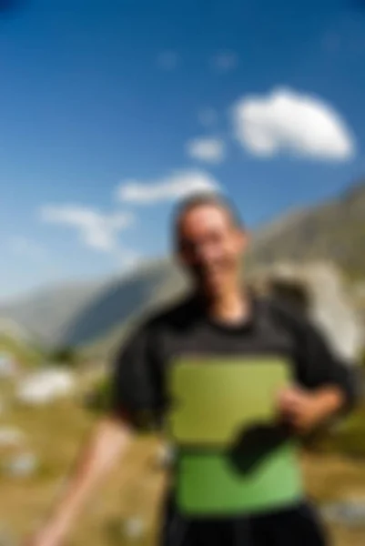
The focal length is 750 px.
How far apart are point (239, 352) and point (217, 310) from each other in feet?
0.47

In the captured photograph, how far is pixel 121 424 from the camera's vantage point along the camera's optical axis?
2197 millimetres

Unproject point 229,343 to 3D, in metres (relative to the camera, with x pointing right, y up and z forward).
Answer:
(0.13, -0.20, 2.15)

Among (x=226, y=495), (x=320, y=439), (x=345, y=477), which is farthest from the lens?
(x=320, y=439)

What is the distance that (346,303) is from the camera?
22.5 meters

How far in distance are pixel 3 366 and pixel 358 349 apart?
1058cm

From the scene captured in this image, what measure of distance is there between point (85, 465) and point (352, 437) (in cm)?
1239

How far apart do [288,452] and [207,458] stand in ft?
0.77

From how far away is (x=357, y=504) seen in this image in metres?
9.92

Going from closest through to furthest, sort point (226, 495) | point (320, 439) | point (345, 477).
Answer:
point (226, 495), point (345, 477), point (320, 439)

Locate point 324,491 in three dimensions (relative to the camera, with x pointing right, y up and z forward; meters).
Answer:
(2.09, -3.22, 11.05)

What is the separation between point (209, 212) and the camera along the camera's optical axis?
7.07 ft

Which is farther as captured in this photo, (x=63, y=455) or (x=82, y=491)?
(x=63, y=455)

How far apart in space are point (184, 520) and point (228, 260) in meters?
0.74

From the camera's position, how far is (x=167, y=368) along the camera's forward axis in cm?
216

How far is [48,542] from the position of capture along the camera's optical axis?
6.73 ft

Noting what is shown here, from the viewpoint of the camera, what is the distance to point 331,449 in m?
13.4

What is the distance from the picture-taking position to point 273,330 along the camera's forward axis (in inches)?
85.6

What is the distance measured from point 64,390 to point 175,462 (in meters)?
18.2

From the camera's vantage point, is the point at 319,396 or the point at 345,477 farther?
the point at 345,477

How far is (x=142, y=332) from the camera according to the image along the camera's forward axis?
7.21ft

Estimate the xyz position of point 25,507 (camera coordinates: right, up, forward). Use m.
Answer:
(-2.28, -3.39, 10.88)
